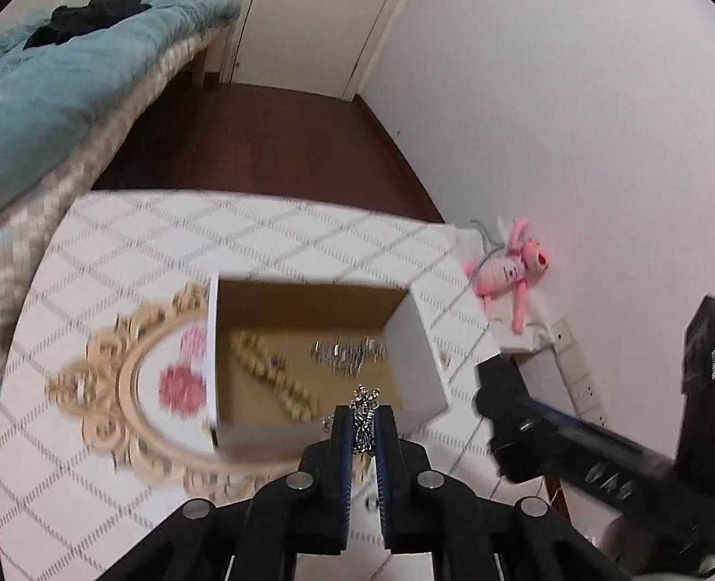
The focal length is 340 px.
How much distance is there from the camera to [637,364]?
56.7cm

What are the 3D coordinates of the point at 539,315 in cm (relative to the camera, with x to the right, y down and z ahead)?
(50.9, 6.0, 83.5)

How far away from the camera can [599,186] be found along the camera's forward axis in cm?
67.1

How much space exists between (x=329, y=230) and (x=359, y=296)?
158 millimetres

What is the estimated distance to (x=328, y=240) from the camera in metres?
0.415

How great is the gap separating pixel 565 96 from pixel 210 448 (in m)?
1.131

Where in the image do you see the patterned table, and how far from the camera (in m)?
(140,241), 0.314 m

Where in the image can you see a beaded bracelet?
(271, 371)

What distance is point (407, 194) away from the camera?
149.8 centimetres

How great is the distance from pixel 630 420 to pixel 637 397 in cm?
6.1

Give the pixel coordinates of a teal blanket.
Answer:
(31,94)

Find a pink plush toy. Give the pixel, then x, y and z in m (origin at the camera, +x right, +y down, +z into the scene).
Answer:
[514,268], at (0.424, -0.068, 0.838)

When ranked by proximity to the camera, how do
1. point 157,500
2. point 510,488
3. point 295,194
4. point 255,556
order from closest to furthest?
point 255,556, point 157,500, point 510,488, point 295,194

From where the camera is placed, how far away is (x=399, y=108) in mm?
1609

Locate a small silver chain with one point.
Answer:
(365, 410)

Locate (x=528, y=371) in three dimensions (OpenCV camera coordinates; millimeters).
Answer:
(510, 232, 881)

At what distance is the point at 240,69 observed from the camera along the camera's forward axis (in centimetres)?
170.5

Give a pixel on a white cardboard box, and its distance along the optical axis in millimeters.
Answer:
[416,350], 289 millimeters

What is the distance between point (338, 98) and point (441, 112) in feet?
3.615

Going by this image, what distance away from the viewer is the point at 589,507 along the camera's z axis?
589 mm

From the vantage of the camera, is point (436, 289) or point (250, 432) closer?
point (250, 432)

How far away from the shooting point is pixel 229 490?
20.4 cm

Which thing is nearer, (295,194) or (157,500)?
(157,500)
